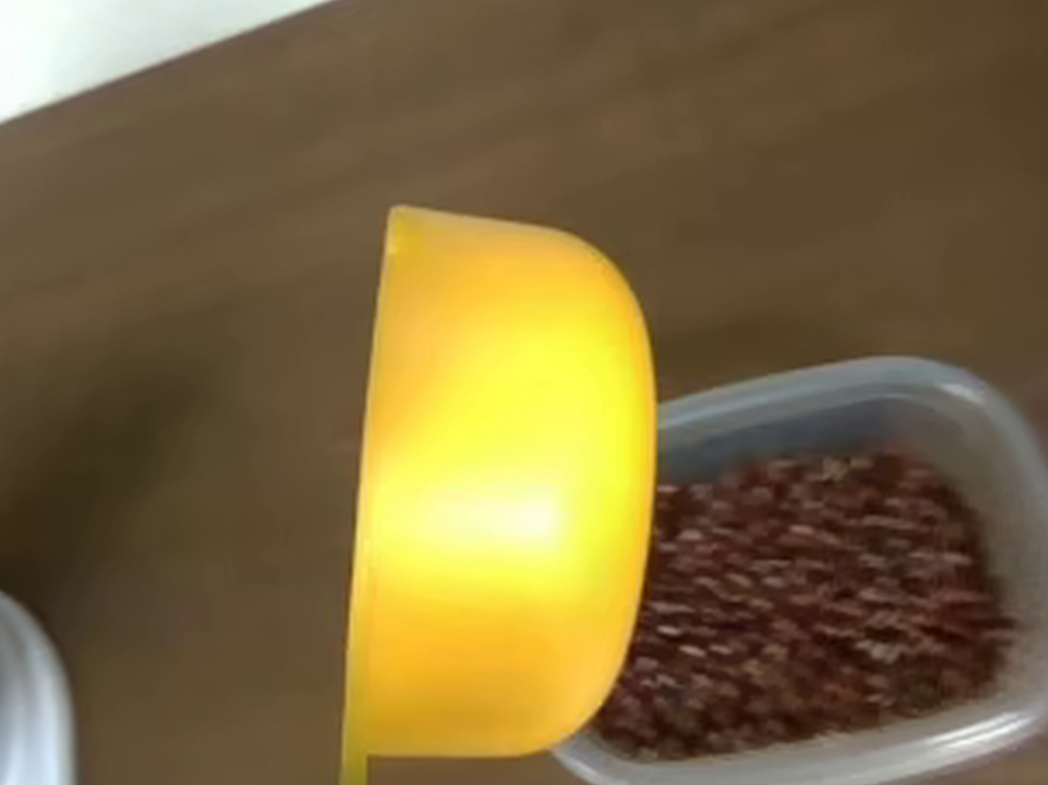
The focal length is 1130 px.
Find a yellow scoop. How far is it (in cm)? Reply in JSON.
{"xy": [506, 395], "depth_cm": 10.0}
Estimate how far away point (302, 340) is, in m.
0.499
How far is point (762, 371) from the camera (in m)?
0.426
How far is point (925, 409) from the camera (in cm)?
34.1
